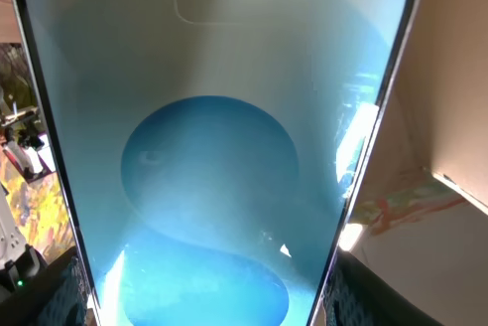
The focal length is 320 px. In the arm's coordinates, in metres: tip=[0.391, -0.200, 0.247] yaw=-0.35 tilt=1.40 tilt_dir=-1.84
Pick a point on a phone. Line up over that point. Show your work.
Phone: at (209, 167)
Where the gripper would land: (206, 262)
Gap right in the image ≈ 0.016 m
Gap up in the image ≈ 0.014 m
Image right, in the arm's axes = (cos(yaw), sin(yaw)) = (cos(-0.35), sin(-0.35)) = (0.939, -0.343)
Image up, in the arm's axes = (-sin(yaw), cos(yaw)) = (0.343, 0.939)
Move = gap right * image right + gap up * image up = 0.016 * (0.939, -0.343) + 0.014 * (0.343, 0.939) = (0.020, 0.008) m
Goal = tip + move = (0.391, -0.200) + (0.020, 0.008) = (0.411, -0.192) m
Distance to move = sqrt(0.020^2 + 0.008^2) = 0.022 m
Already lined up (within 0.02 m)? 0.022 >= 0.02, so no
